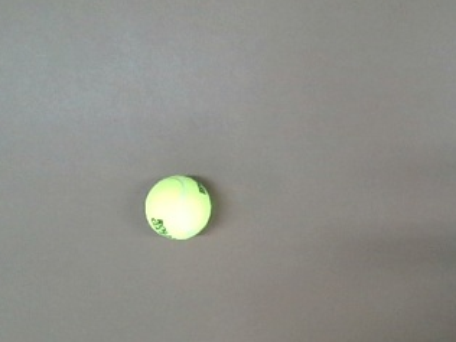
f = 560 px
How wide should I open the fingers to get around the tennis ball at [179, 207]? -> 6.8 centimeters.
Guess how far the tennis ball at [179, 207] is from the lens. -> 58.4 centimeters.
